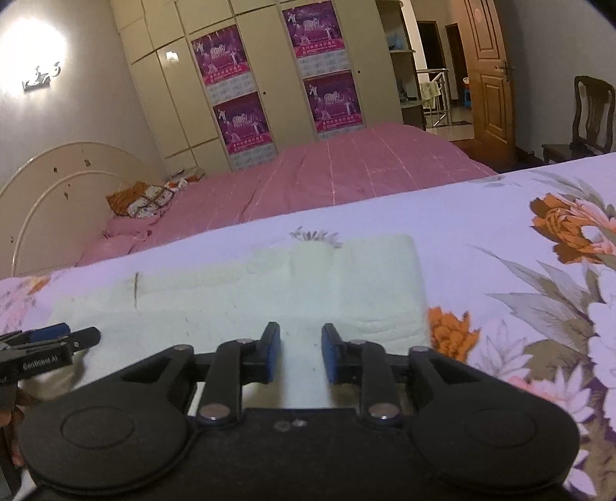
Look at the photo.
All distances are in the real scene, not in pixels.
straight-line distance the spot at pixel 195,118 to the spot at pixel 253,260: 232.2 cm
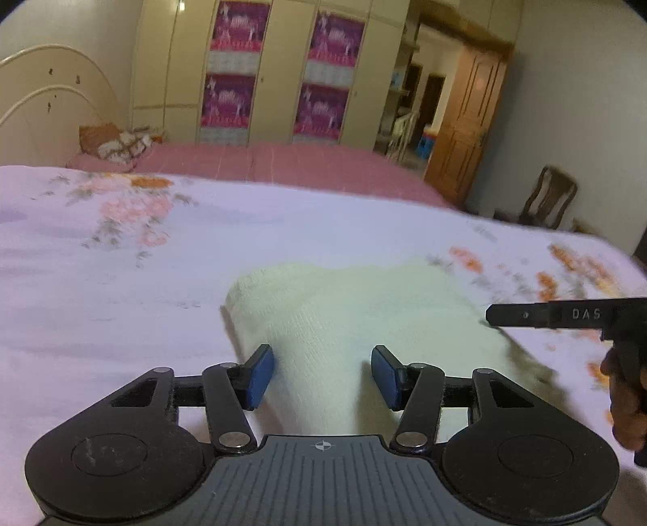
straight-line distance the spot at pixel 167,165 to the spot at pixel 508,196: 288.1 cm
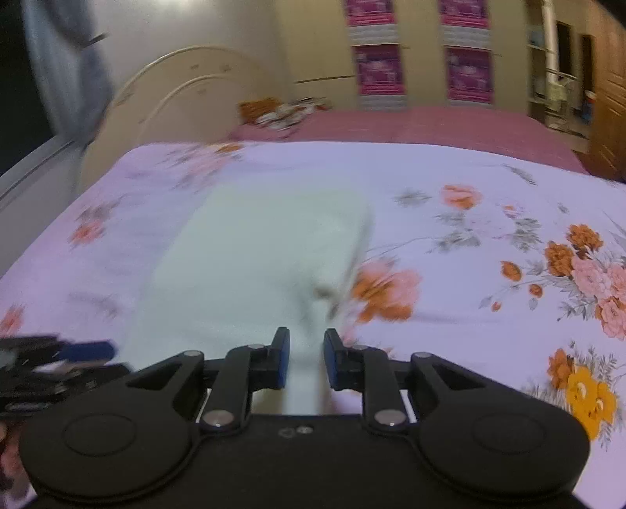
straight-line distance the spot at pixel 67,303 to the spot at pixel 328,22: 252.8 cm
